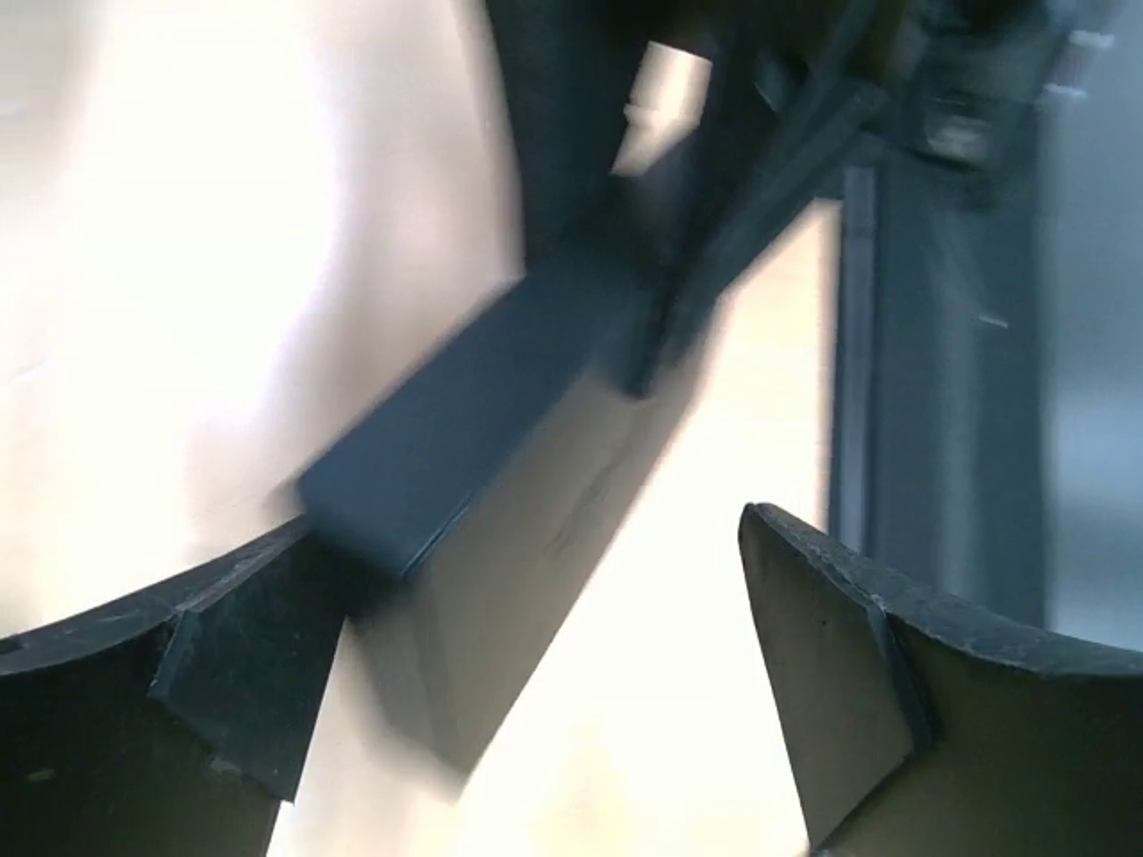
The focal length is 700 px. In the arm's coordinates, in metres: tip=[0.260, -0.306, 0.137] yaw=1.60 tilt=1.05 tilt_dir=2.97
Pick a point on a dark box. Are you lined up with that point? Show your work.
Dark box: pixel (474, 449)
Going straight down, the gripper lands at: (546, 514)
Offset right in the picture: about -0.021 m
Offset up in the picture: about 0.011 m
Picture right, in the arm's axes = (cos(yaw), sin(yaw)) = (cos(1.60), sin(1.60)) = (-0.029, 1.000)
Picture up, in the arm's axes = (-sin(yaw), cos(yaw)) = (-1.000, -0.029)
Move = offset right * picture right + offset up * picture up = -0.021 * (-0.029, 1.000) + 0.011 * (-1.000, -0.029) = (-0.010, -0.021) m
New position = tip + move = (0.260, -0.306) + (-0.010, -0.021) = (0.250, -0.327) m
Length of the move = sqrt((-0.010)^2 + (-0.021)^2) = 0.023 m
Lined up (within 0.02 m)? 0.023 >= 0.02, so no
